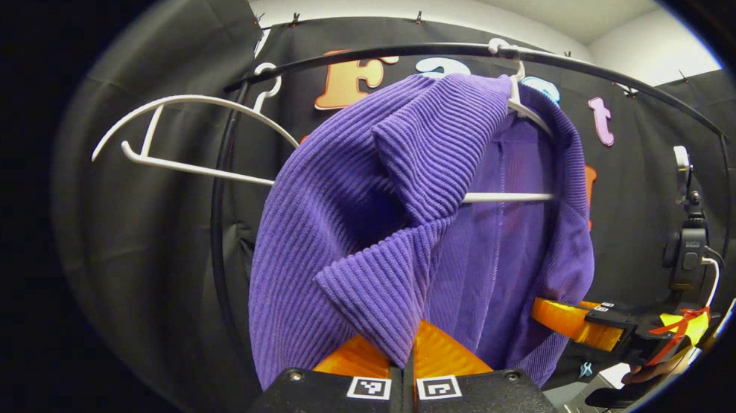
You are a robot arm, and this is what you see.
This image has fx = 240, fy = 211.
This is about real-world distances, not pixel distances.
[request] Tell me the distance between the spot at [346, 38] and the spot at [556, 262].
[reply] ~103.5 cm
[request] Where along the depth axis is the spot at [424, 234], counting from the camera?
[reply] ~9.7 cm
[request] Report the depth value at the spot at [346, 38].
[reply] ~72.5 cm
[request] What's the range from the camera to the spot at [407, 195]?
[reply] ~9.8 cm
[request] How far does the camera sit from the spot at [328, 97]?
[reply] ~69.8 cm
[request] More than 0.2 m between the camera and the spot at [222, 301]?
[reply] yes
